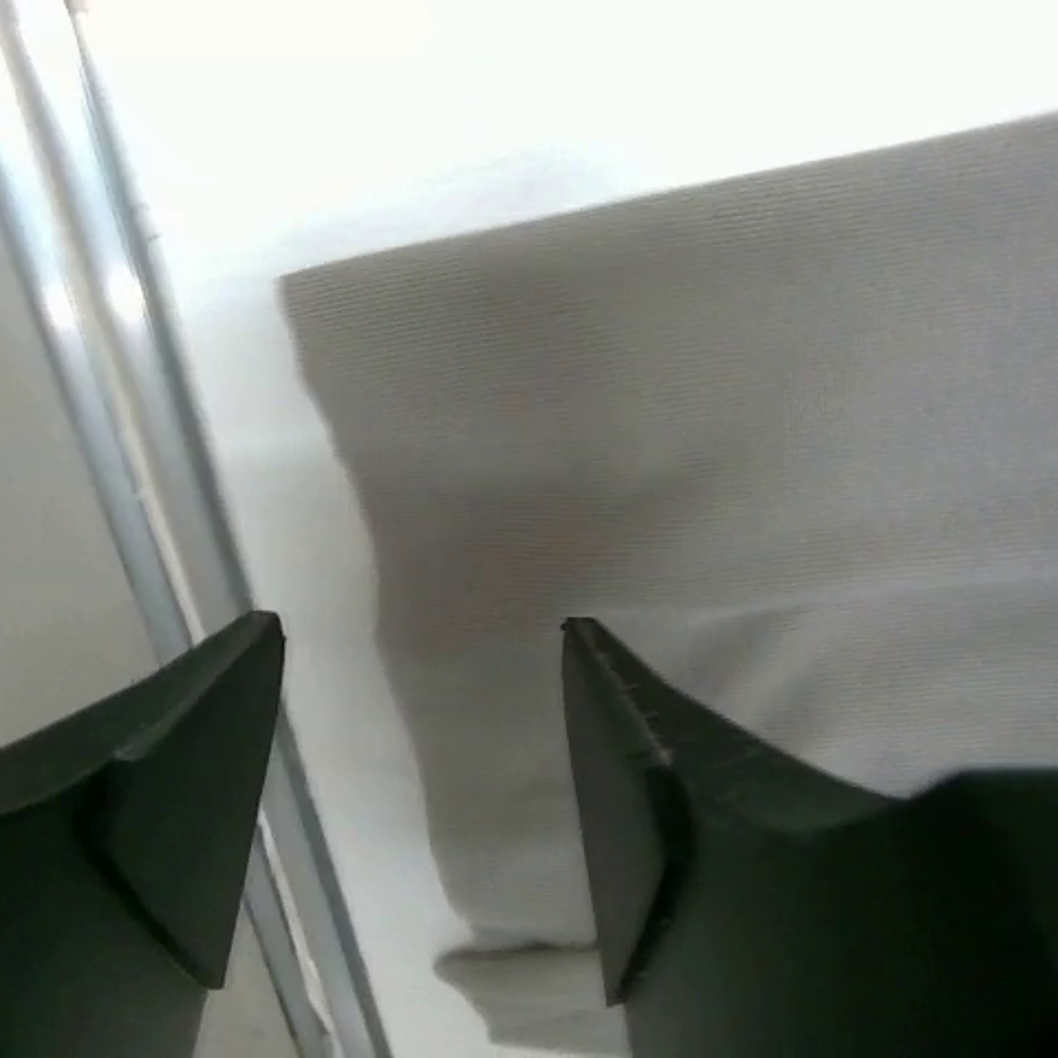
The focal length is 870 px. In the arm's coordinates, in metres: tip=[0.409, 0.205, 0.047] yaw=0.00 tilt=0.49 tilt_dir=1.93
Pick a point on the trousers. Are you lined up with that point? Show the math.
Trousers: at (730, 441)
Where the gripper would land: (456, 545)
Error right in the image: about 0.052 m
Error up in the image: about 0.027 m
Image right, in the arm's axes = (cos(yaw), sin(yaw)) = (cos(0.00), sin(0.00)) = (1.000, 0.000)
Image up, in the arm's axes = (-sin(yaw), cos(yaw)) = (0.000, 1.000)
Move = error right * image right + error up * image up = 0.052 * (1.000, 0.000) + 0.027 * (0.000, 1.000) = (0.052, 0.027) m
Target = tip + move = (0.409, 0.205) + (0.052, 0.027) = (0.461, 0.232) m
Length of the move = sqrt(0.052^2 + 0.027^2) = 0.059 m
Lined up (within 0.02 m)? 0.059 >= 0.02, so no
